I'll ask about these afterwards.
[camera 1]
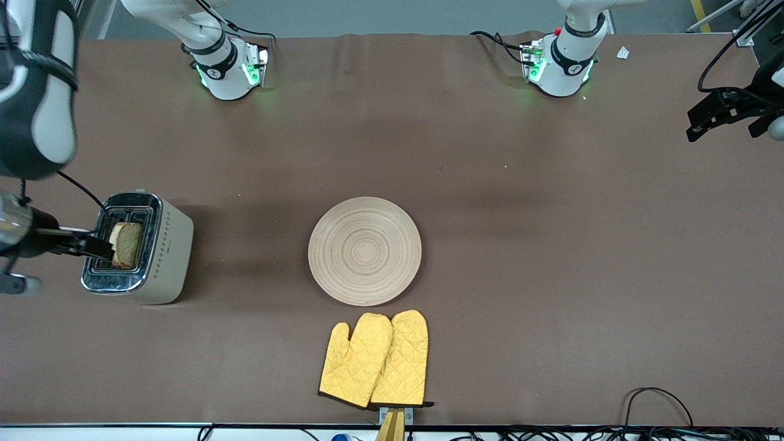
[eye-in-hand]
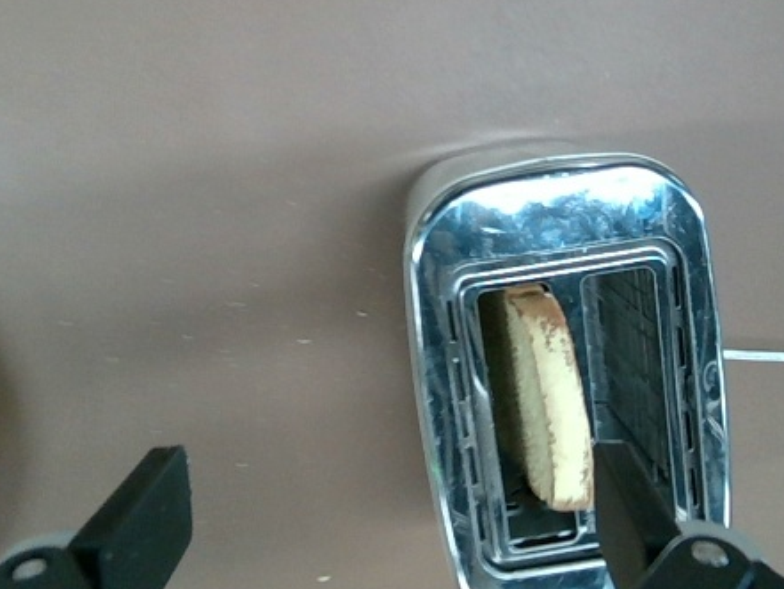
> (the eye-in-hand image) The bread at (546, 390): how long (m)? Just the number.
0.111
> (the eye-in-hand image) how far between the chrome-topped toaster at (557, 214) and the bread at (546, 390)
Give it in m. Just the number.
0.083
